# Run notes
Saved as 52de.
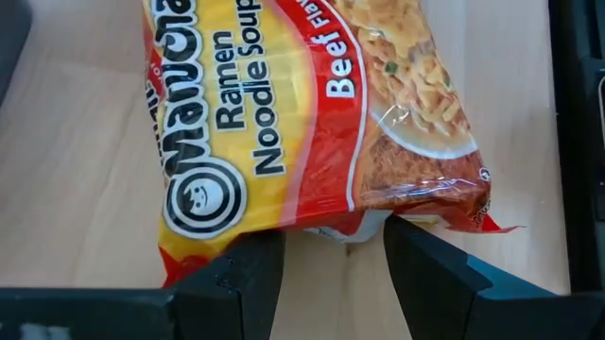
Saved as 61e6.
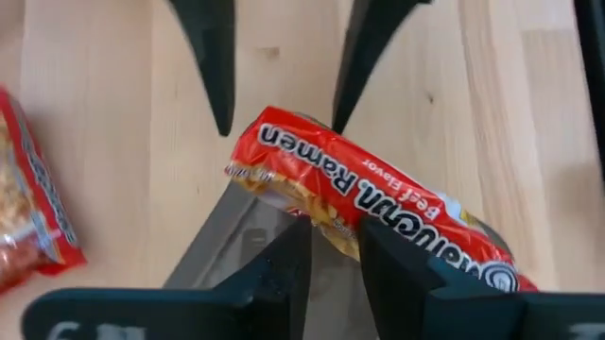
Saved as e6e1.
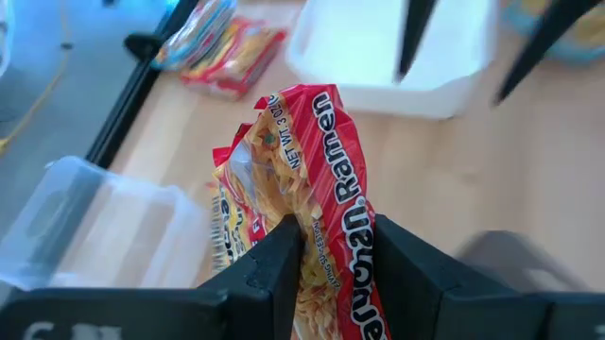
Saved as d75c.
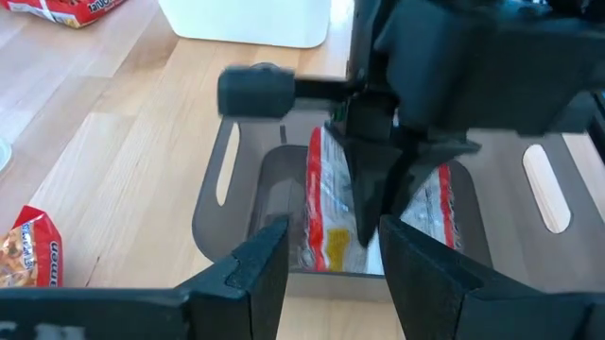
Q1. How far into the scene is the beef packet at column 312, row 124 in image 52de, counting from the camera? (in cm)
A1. 8.9

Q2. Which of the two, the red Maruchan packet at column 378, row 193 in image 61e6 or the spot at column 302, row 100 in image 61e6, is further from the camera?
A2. spot at column 302, row 100 in image 61e6

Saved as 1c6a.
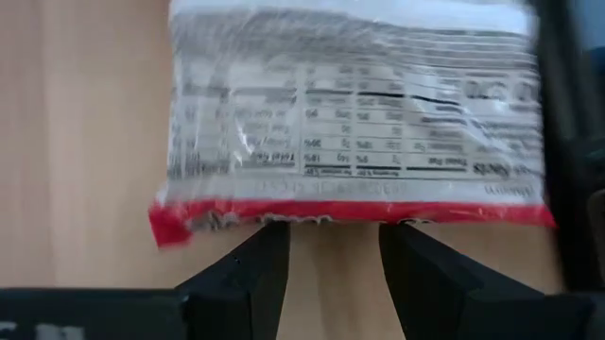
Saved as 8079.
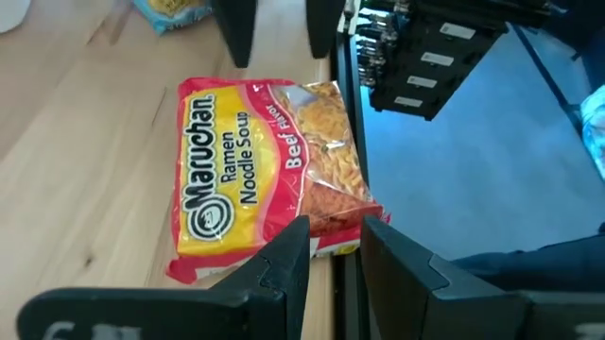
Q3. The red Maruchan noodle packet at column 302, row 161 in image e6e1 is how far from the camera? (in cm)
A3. 10.0

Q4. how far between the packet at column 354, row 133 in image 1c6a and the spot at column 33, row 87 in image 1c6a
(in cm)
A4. 12.5

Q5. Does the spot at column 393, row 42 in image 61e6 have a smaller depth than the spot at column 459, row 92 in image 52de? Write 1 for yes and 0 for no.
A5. 0

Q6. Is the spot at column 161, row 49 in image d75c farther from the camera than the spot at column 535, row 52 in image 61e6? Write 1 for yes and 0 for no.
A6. 1

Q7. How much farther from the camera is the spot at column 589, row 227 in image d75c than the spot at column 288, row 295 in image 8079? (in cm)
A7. 17.6

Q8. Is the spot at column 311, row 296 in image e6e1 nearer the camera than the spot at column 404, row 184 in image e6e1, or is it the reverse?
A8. spot at column 311, row 296 in image e6e1

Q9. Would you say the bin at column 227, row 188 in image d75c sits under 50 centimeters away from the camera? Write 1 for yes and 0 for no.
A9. 1

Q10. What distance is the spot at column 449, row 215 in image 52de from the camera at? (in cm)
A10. 10.0

